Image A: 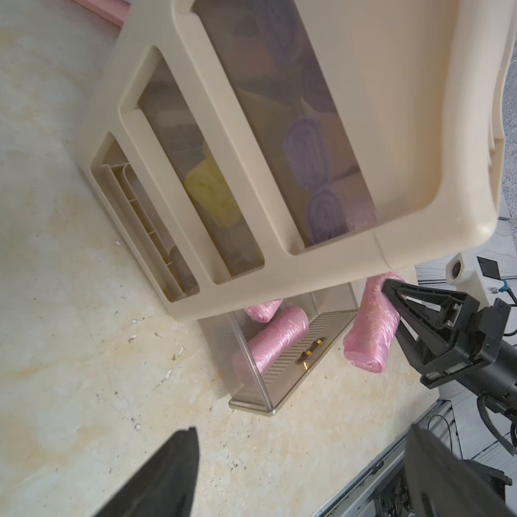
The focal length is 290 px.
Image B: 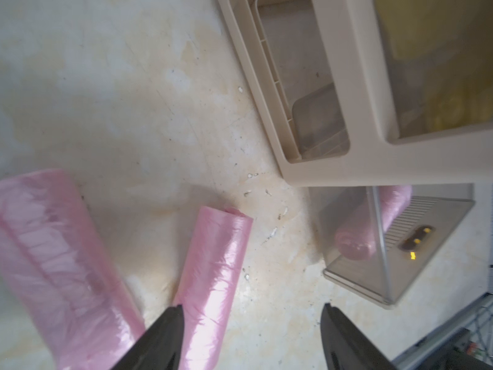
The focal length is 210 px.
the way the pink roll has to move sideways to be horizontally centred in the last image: right.
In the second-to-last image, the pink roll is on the right.
